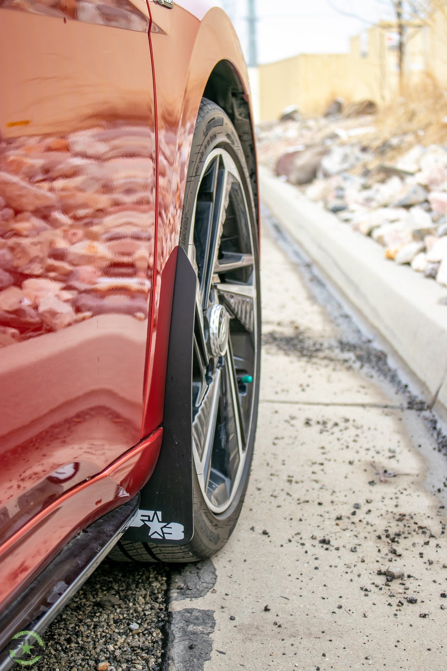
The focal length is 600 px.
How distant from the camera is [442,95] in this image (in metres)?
7.75

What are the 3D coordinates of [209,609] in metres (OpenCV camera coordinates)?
(-0.04, 0.70, 1.55)

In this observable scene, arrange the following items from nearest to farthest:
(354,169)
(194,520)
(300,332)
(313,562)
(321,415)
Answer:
(194,520), (313,562), (321,415), (300,332), (354,169)

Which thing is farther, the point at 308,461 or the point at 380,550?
the point at 308,461

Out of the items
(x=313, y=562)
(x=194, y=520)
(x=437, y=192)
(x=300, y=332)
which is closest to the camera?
(x=194, y=520)

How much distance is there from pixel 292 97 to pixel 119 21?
30798 millimetres

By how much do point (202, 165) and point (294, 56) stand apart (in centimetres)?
3035

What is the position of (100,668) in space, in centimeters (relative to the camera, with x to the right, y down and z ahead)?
(-27, 73, 133)

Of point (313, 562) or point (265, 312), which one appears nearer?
point (313, 562)

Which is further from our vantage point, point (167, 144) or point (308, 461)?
point (308, 461)

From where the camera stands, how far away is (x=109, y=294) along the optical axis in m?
1.07

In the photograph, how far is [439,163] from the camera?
5926mm

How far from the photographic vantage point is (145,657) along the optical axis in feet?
4.50

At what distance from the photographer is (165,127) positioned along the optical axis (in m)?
1.20

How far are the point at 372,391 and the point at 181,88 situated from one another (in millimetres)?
2145

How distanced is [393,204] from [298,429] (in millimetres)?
3869

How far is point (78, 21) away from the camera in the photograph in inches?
37.0

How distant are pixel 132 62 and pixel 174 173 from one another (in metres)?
0.23

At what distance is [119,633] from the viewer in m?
1.44

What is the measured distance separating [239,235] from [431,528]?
45.0 inches

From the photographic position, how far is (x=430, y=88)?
827cm

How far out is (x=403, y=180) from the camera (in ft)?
21.7

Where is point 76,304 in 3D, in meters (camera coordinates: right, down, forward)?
(-0.24, -0.05, 0.99)
